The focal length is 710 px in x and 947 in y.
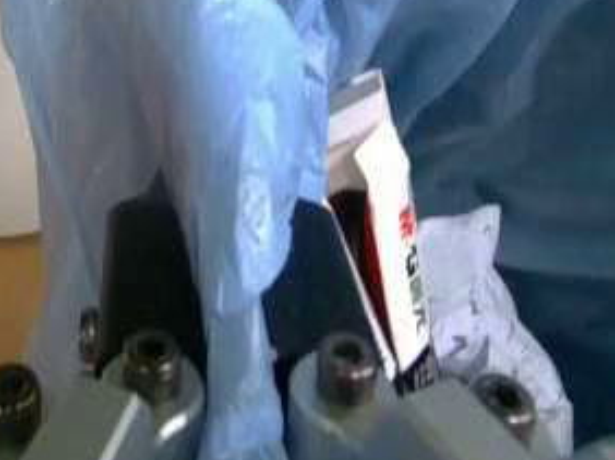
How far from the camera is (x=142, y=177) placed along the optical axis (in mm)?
127

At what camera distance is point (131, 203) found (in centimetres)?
12.4

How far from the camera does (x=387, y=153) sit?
0.196 metres

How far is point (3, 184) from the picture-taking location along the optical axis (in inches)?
18.26

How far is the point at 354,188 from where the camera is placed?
0.636ft
